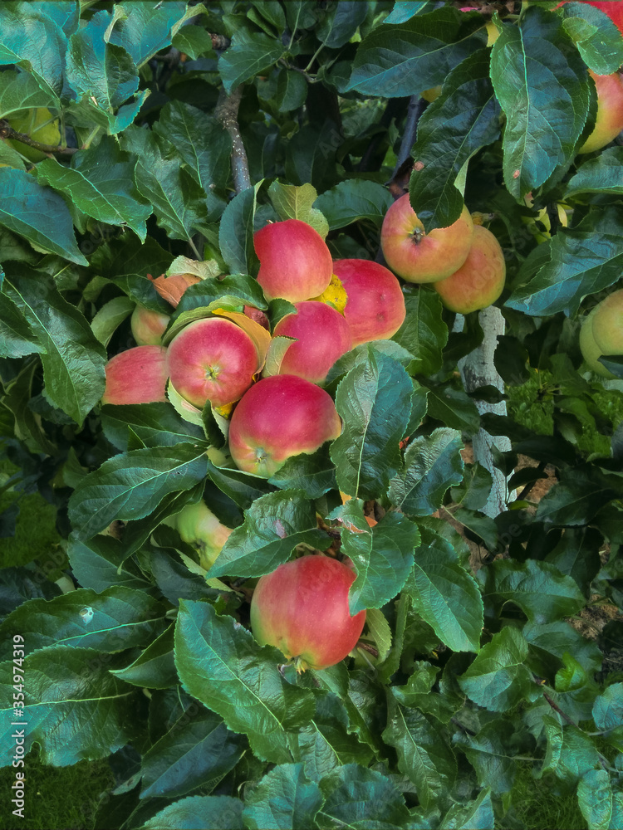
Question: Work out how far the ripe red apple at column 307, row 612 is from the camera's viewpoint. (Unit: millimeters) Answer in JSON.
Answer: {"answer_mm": 597}

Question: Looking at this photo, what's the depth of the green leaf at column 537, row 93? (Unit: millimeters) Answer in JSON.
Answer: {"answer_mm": 614}

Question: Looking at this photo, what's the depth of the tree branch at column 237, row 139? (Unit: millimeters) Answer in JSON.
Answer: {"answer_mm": 785}

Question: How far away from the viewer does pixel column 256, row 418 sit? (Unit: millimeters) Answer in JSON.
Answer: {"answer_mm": 611}

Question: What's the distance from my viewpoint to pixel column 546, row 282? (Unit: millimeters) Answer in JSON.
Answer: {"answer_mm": 675}

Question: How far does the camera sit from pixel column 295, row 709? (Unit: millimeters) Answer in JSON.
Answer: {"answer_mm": 552}

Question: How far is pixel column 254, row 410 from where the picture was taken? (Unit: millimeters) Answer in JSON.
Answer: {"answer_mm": 615}

